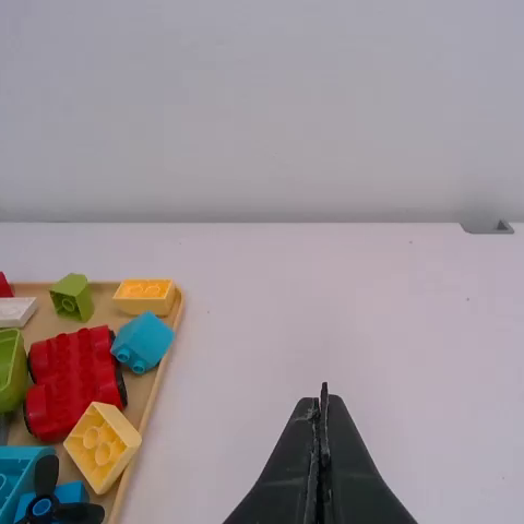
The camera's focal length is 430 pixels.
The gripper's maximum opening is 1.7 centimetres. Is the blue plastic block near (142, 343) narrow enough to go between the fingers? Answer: no
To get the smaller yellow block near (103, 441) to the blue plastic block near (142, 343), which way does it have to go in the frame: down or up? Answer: up
